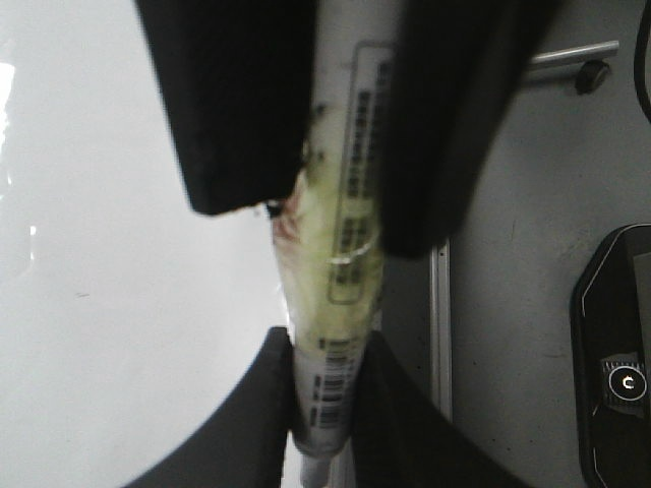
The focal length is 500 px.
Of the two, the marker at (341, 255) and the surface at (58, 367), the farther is the surface at (58, 367).
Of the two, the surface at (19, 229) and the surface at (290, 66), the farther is the surface at (19, 229).
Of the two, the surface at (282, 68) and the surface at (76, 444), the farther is the surface at (76, 444).
